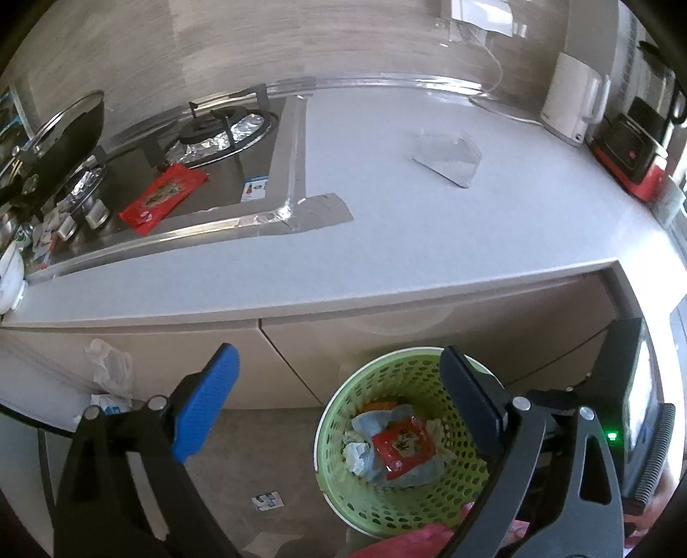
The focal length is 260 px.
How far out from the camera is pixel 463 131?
0.374 meters

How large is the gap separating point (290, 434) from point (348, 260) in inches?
34.92

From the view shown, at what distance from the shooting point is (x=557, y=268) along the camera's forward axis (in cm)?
20.8

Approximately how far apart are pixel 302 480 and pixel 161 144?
3.620ft

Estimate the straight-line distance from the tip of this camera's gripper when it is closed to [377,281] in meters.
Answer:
0.089

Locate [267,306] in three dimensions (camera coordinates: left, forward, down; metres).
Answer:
(0.055, 0.199, 0.021)

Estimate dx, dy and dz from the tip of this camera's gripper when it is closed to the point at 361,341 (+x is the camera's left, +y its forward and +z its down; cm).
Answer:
(-2.7, 17.6, 3.9)

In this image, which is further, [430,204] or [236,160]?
[236,160]

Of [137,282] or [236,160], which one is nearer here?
[137,282]

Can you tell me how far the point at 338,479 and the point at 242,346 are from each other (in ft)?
0.745

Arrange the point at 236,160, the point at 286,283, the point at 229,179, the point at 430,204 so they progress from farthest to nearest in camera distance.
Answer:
the point at 236,160
the point at 229,179
the point at 430,204
the point at 286,283

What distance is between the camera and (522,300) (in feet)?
0.894

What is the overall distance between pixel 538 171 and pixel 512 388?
1.618 ft

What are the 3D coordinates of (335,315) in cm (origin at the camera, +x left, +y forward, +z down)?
(0.4, 24.3, 3.3)

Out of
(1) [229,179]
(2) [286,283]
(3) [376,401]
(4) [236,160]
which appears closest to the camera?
(2) [286,283]

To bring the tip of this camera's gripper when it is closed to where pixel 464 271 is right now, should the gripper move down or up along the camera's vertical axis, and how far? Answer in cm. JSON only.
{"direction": "up", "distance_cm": 4.2}

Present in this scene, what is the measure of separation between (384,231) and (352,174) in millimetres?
98

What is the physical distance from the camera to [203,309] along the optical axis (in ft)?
0.647

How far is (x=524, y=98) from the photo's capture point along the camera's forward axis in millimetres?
520

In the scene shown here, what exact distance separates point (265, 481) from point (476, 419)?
103.4 centimetres

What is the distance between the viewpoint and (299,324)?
0.249m

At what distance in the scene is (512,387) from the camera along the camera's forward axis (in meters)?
0.508

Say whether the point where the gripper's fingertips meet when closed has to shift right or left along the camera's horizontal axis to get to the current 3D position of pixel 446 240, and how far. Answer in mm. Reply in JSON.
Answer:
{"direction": "right", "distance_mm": 99}

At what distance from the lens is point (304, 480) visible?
0.761 meters

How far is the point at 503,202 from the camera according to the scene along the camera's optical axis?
26.3 centimetres

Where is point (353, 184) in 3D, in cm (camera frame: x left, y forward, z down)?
(-1.6, 27.9, -10.5)

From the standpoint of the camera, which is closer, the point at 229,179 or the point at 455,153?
the point at 229,179
